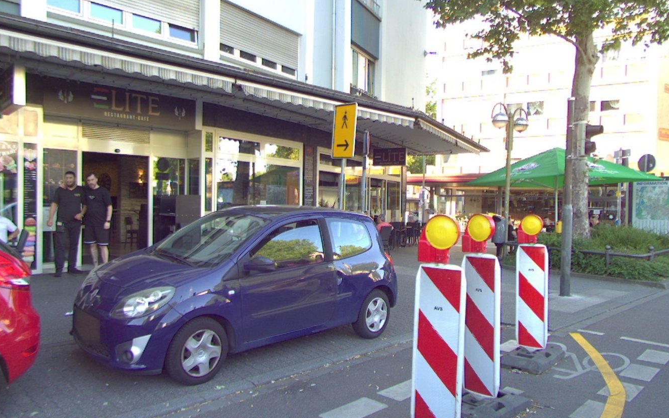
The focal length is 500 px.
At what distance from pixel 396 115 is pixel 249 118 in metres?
3.49

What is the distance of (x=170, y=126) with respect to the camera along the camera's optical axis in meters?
10.9

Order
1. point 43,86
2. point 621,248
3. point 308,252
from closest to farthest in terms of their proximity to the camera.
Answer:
1. point 308,252
2. point 43,86
3. point 621,248

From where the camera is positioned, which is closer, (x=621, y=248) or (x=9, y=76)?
(x=9, y=76)

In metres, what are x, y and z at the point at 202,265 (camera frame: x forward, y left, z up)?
(4.29, 1.15, -0.47)

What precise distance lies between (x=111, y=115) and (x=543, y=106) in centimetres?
2994

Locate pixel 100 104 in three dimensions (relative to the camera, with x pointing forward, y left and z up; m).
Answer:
(9.14, 4.39, 1.89)

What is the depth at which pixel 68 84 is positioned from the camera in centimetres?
874

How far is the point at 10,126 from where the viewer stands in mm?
8094

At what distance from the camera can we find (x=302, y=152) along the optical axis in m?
13.5

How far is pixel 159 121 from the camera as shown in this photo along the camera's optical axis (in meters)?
10.0

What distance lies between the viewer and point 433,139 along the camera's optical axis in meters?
17.9

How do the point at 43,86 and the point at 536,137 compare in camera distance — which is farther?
the point at 536,137

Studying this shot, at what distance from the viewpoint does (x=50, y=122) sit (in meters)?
9.18

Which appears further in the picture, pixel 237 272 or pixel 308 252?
pixel 308 252

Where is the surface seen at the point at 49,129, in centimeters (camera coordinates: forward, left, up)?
(917, 540, 144)

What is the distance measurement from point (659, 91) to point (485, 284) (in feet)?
87.3

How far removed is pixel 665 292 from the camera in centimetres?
942

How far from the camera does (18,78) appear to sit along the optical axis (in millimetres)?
8174

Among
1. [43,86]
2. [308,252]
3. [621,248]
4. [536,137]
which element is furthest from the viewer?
[536,137]

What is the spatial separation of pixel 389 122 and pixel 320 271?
9627 millimetres

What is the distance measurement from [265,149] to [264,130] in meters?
0.55

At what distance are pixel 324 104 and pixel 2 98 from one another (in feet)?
18.9
